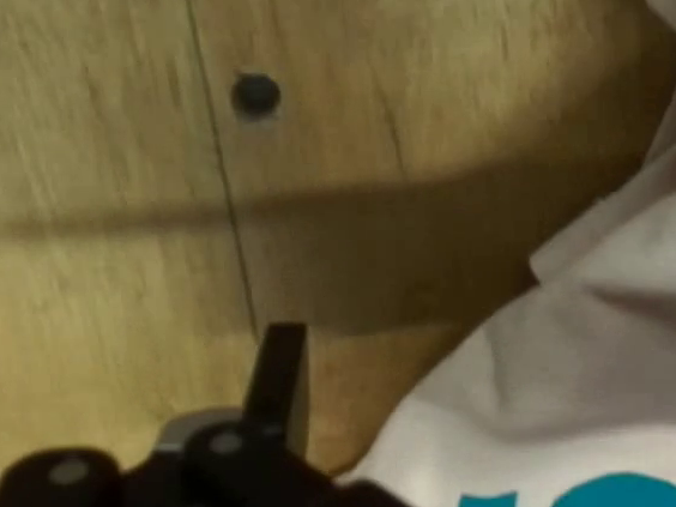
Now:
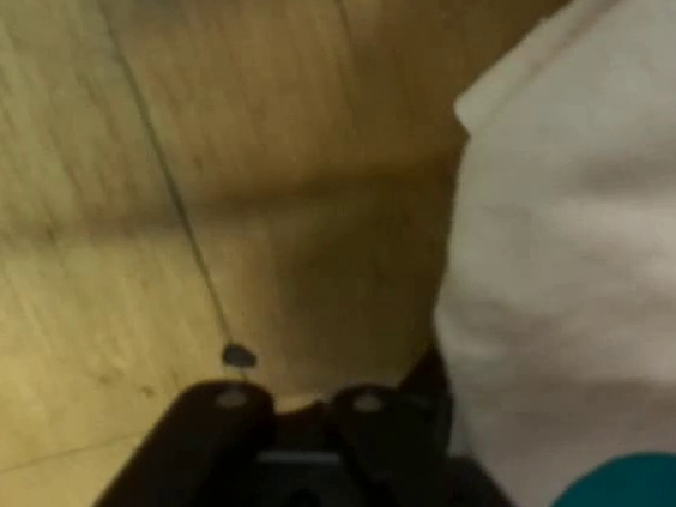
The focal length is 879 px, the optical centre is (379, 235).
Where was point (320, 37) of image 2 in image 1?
[378, 169]
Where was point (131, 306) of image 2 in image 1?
[192, 360]
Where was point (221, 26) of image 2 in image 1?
[303, 152]
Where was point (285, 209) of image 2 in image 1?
[330, 296]
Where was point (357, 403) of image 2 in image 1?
on the gripper
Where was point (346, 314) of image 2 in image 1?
[365, 385]
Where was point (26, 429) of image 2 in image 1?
hidden
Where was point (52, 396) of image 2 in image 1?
[113, 426]
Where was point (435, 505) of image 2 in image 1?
on the gripper
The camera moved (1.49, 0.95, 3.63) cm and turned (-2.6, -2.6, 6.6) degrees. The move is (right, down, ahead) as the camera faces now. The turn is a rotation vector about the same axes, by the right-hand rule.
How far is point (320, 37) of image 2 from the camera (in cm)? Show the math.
Same point in image 1: (378, 169)
Lens distortion: small
Corrected for the turn = (378, 169) rotated by (2.6, 2.6, -6.6) degrees = (408, 127)
Parallax in y = 127 - 37 = 90 px
Pixels from centre = 127 - 235 = -108 px
Depth = (focal length * move down - pixels from centre * move ahead) / parallax = (879 * 0.95 - (-108) * 3.63) / 90 = (835.05 - (-392.04)) / 90 = 1227.09 / 90 = 13.6 cm
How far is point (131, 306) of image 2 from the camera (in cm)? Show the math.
Same point in image 1: (192, 360)
Lens distortion: small
Corrected for the turn = (192, 360) rotated by (2.6, 2.6, -6.6) degrees = (247, 337)
Parallax in x = 247 - 131 = 116 px
Pixels from centre = 247 - 379 = -132 px
Depth = (focal length * move right - pixels from centre * move ahead) / parallax = (879 * 1.49 - (-132) * 3.63) / 116 = (1309.71 - (-479.16)) / 116 = 1788.87 / 116 = 15.4 cm
